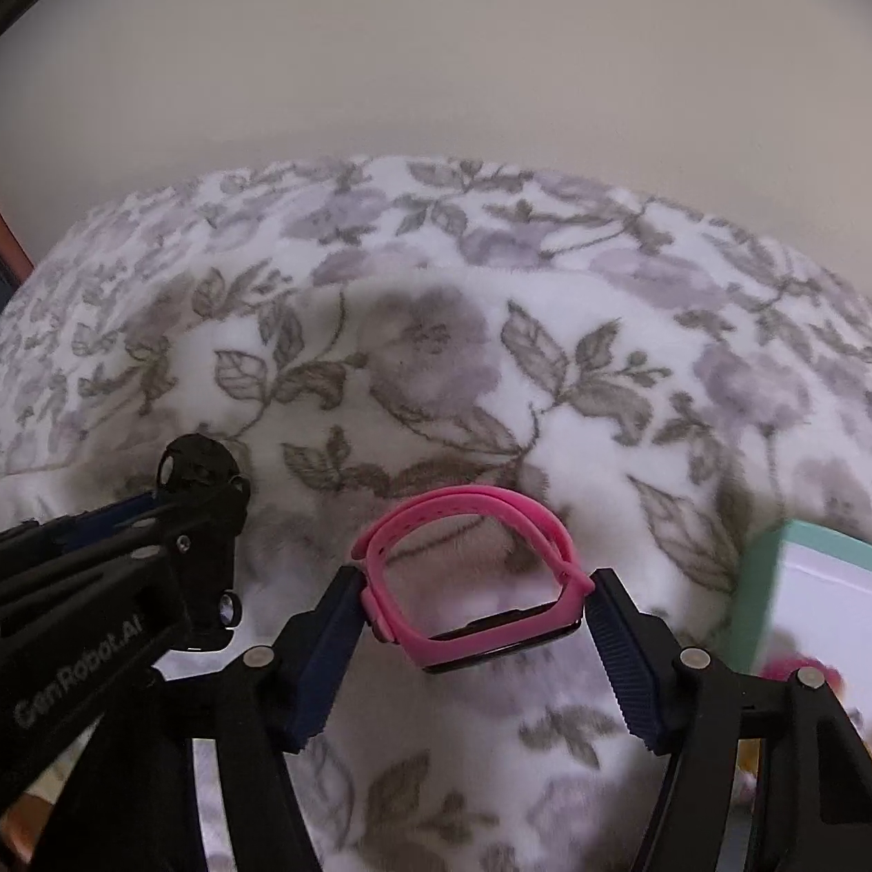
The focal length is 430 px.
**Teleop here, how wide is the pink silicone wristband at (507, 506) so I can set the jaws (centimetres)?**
About 6.0 centimetres

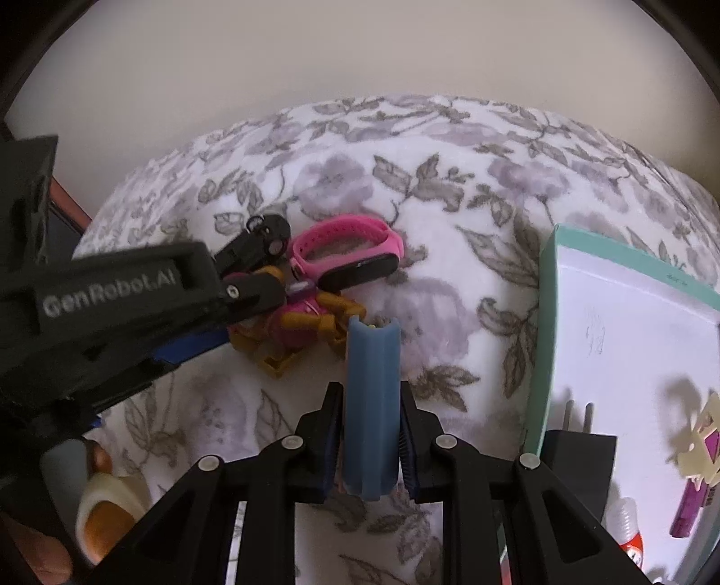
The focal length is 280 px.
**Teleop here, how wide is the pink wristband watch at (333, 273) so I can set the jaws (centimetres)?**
About 6.1 centimetres

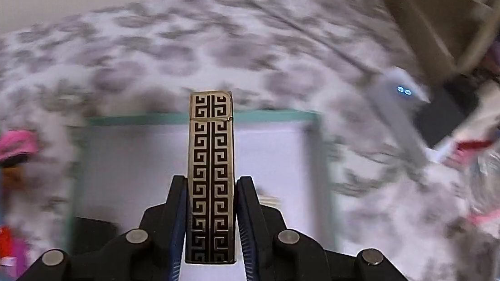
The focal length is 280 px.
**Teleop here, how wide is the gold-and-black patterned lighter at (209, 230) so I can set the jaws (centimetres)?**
About 1.9 centimetres

